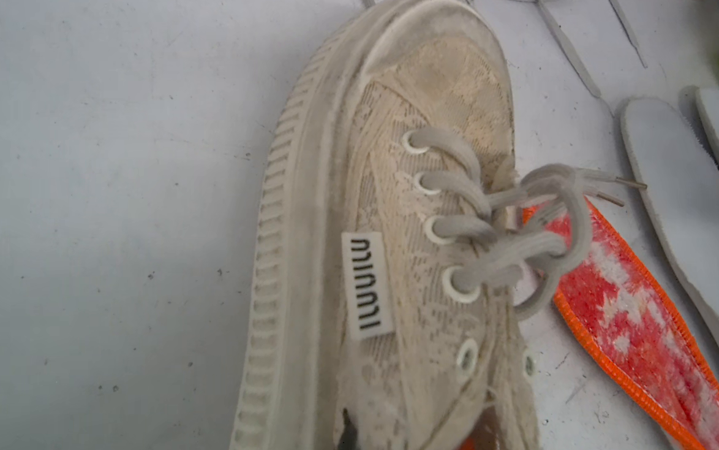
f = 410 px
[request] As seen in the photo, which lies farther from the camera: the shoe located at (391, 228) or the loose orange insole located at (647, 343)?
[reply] the loose orange insole
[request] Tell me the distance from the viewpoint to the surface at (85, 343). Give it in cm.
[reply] about 13.6 centimetres
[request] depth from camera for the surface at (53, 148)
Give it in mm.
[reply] about 146 millimetres
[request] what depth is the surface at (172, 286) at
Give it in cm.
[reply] about 15.0 centimetres
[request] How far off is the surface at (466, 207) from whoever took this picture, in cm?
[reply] about 11.2 centimetres
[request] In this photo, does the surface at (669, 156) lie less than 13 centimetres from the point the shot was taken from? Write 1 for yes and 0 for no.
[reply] 0
